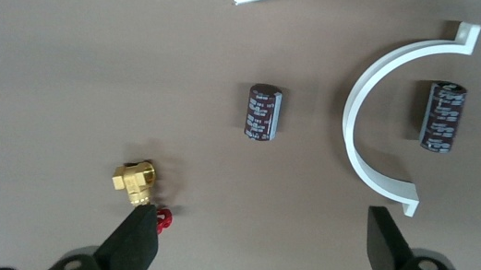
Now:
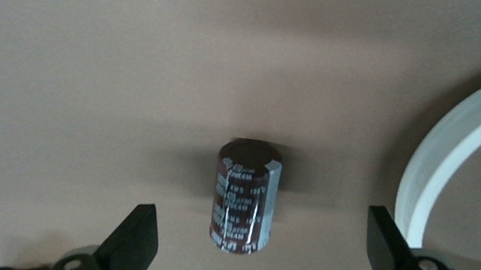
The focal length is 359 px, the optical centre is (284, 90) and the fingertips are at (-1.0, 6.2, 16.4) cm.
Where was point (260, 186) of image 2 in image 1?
[271, 103]
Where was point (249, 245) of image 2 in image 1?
[265, 136]
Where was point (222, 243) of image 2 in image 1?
[251, 135]
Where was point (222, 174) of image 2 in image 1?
[252, 98]
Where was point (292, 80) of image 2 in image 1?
[287, 53]
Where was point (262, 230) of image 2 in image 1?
[272, 128]
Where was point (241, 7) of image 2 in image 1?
[262, 16]
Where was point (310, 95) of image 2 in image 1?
[296, 59]
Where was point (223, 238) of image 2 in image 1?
[252, 132]
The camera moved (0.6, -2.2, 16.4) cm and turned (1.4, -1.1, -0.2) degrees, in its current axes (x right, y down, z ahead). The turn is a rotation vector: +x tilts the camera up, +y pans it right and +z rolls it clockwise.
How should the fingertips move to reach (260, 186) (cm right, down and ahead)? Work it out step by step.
In image 1: (271, 103)
Lens distortion: small
Without the rotation = (271, 103) rotated by (-1.4, 1.1, 0.2) degrees = (278, 112)
Disparity in y = 112 − 186 = -74 px
Pixels from centre = 112 − 90 = 22 px
Depth = (focal length × move down − pixels from centre × move ahead) / disparity = (359 × (-2.2) − 22 × 16.4) / (-74) = (-789.8 − 360.8) / (-74) = -1150.6 / (-74) = 15.5 cm
Right of the camera = (x − centre x) × depth / focal length = (260 − 284) × 15.5 / 359 = -1.0 cm
Down from the camera = (y − centre y) × depth / focal length = (186 − 90) × 15.5 / 359 = 4.1 cm
From the fingertips = (right, down, depth) − fingertips = (-1.0, 4.1, 15.5) − (-1.0, 6.2, 16.4) = (0.0, -2.1, -0.9) cm
Between the fingers? no
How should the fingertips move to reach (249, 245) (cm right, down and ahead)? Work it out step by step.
In image 1: (265, 136)
Lens distortion: small
Without the rotation = (265, 136) rotated by (-1.4, 1.1, 0.2) degrees = (272, 145)
Disparity in y = 145 − 245 = -100 px
Pixels from centre = 145 − 90 = 55 px
Depth = (focal length × move down − pixels from centre × move ahead) / disparity = (359 × (-2.2) − 55 × 16.4) / (-100) = (-789.8 − 902) / (-100) = -1691.8 / (-100) = 16.9 cm
Right of the camera = (x − centre x) × depth / focal length = (249 − 284) × 16.9 / 359 = -1.6 cm
Down from the camera = (y − centre y) × depth / focal length = (245 − 90) × 16.9 / 359 = 7.3 cm
From the fingertips = (right, down, depth) − fingertips = (-1.6, 7.3, 16.9) − (-1.0, 6.2, 16.4) = (-0.6, 1.1, 0.5) cm
Between the fingers? maybe
